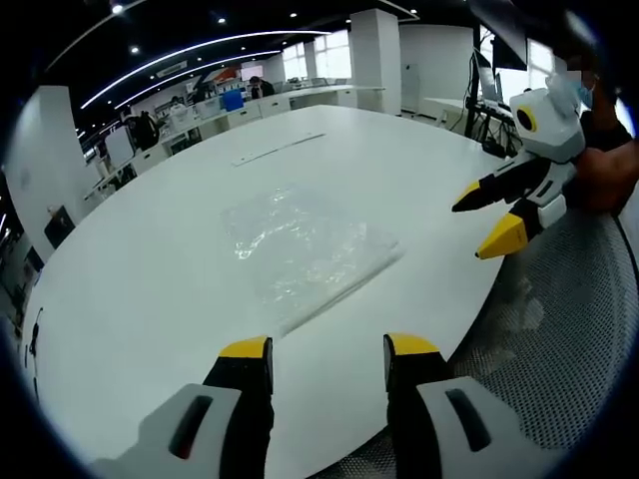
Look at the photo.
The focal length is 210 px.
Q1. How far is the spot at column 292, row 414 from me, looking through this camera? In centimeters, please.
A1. 13 cm

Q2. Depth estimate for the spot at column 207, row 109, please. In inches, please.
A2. 70 in

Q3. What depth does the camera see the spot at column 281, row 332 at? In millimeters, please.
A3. 192 mm

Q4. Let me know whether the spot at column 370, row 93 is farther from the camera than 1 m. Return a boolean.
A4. true

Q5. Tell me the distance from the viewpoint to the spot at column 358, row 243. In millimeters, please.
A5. 268 mm

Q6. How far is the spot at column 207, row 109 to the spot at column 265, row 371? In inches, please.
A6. 104 in

